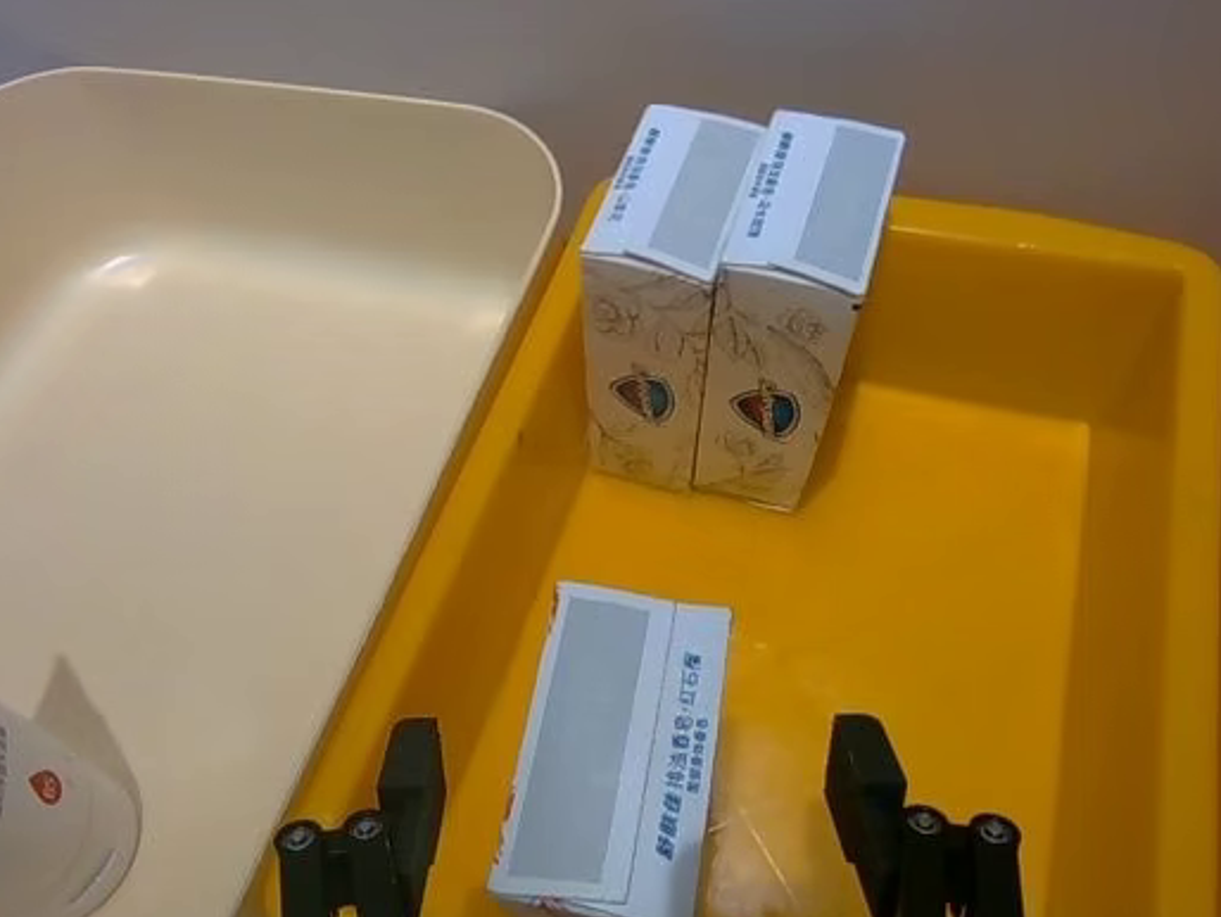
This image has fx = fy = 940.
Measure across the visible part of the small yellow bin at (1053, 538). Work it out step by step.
True size ≈ 17.9 cm
Opposite edges: (429, 516), (1216, 708)
Size in pixels = sqrt((1216 - 429)^2 + (708 - 516)^2) = 810 px
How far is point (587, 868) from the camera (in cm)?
15.6
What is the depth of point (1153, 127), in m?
0.245
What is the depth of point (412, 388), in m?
0.351
